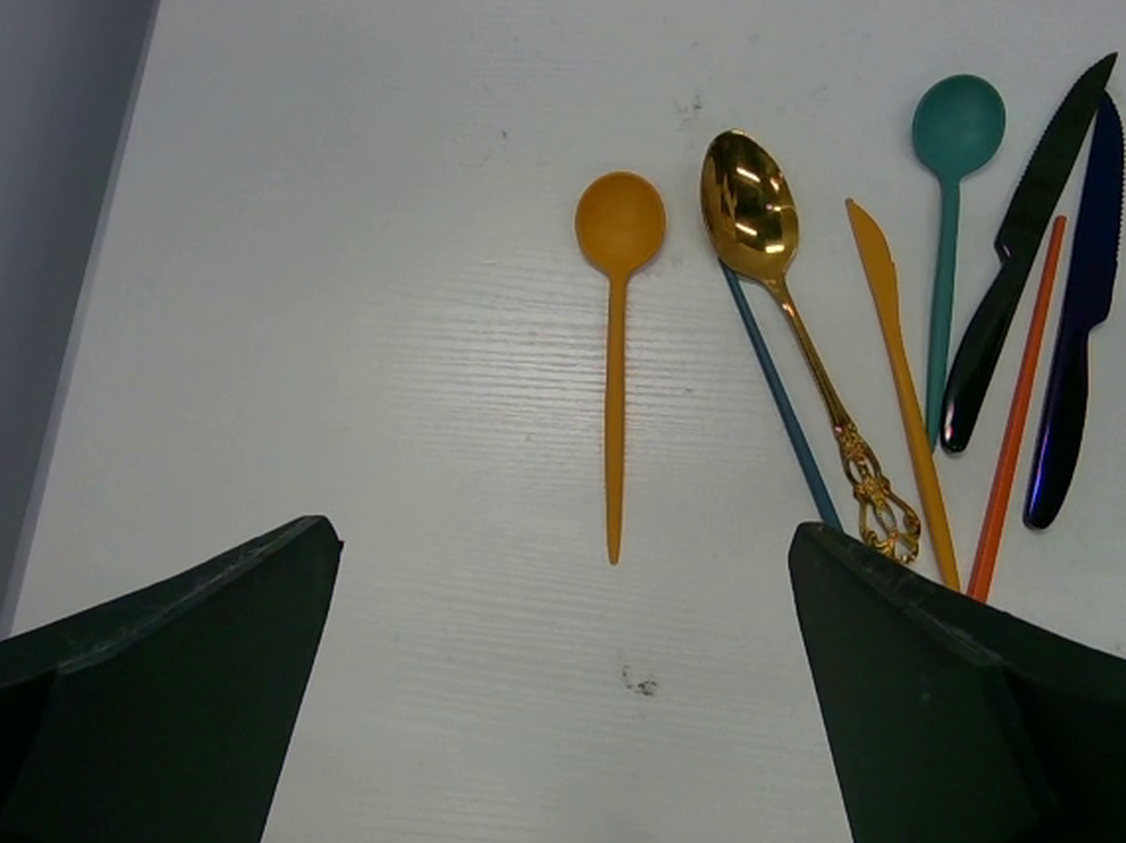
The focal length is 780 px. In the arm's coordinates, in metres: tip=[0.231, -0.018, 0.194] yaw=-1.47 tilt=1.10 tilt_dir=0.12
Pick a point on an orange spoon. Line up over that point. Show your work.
Orange spoon: pixel (617, 338)
Going straight down, the gripper lands at: (597, 584)
Gap right in the image ≈ 0.008 m
Gap up in the image ≈ 0.110 m
Image right, in the arm's axes = (cos(yaw), sin(yaw)) = (cos(-1.47), sin(-1.47)) = (0.101, -0.995)
Image up, in the arm's axes = (-sin(yaw), cos(yaw)) = (0.995, 0.101)
Move = gap right · image right + gap up · image up = 0.008 · (0.101, -0.995) + 0.110 · (0.995, 0.101) = (0.110, 0.003) m
Goal = tip + move = (0.231, -0.018) + (0.110, 0.003) = (0.341, -0.015) m
Length of the move = √(0.110² + 0.003²) = 0.110 m
Lined up before moving (within 0.02 m)? 0.110 ≥ 0.02, so no
